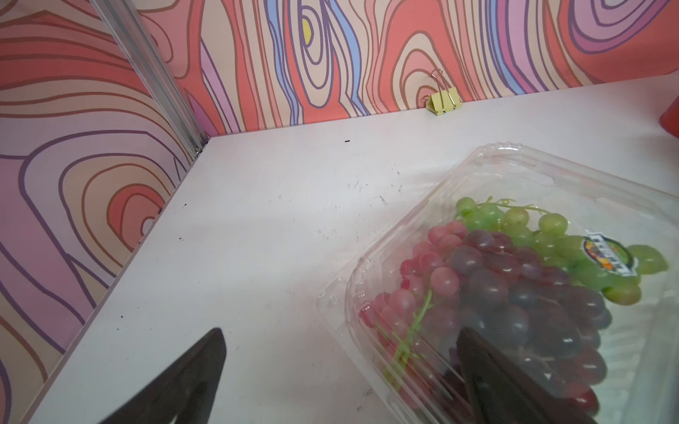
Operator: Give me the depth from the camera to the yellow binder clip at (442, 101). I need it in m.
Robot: 0.405 m
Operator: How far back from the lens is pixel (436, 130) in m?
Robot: 0.377 m
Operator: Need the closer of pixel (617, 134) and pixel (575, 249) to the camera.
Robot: pixel (575, 249)
